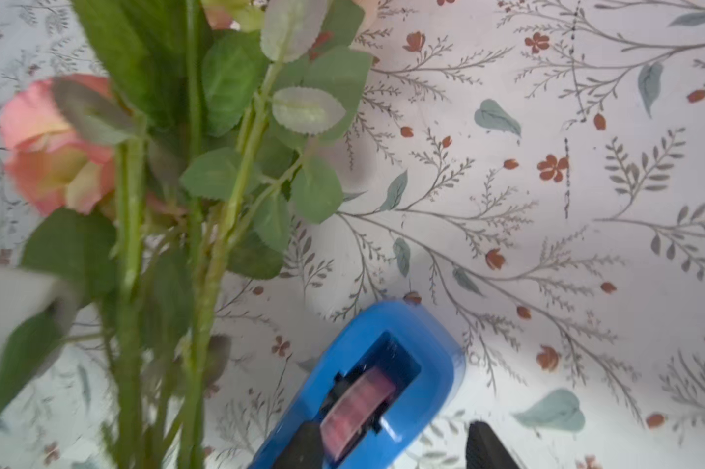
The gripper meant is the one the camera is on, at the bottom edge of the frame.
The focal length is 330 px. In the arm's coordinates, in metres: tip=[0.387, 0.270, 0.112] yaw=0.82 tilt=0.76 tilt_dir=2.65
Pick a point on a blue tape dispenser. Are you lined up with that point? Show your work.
Blue tape dispenser: pixel (386, 376)
Spot straight below the gripper: (421, 414)
Error right in the image ≈ -0.016 m
Error up in the image ≈ 0.014 m
Image right, in the arm's axes = (cos(yaw), sin(yaw)) = (cos(0.82), sin(0.82)) = (0.682, 0.731)
Image up, in the arm's axes = (-sin(yaw), cos(yaw)) = (-0.731, 0.682)
Move = error right × image right + error up × image up = -0.016 × (0.682, 0.731) + 0.014 × (-0.731, 0.682) = (-0.021, -0.002) m
New position = tip + move = (0.387, 0.270) + (-0.021, -0.002) = (0.366, 0.268) m
Distance to move = √((-0.021)² + (-0.002)²) = 0.021 m
Lined up (within 0.02 m)? 0.021 ≥ 0.02, so no
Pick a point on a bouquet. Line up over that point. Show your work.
Bouquet: pixel (163, 161)
Spot straight below the gripper: (421, 414)
Error right in the image ≈ -0.094 m
Error up in the image ≈ 0.092 m
Image right, in the arm's axes = (cos(yaw), sin(yaw)) = (cos(0.82), sin(0.82)) = (0.682, 0.731)
Image up, in the arm's axes = (-sin(yaw), cos(yaw)) = (-0.731, 0.682)
Move = error right × image right + error up × image up = -0.094 × (0.682, 0.731) + 0.092 × (-0.731, 0.682) = (-0.131, -0.006) m
New position = tip + move = (0.387, 0.270) + (-0.131, -0.006) = (0.256, 0.264) m
Distance to move = √((-0.131)² + (-0.006)²) = 0.131 m
Lined up already (within 0.02 m)? 0.131 ≥ 0.02, so no
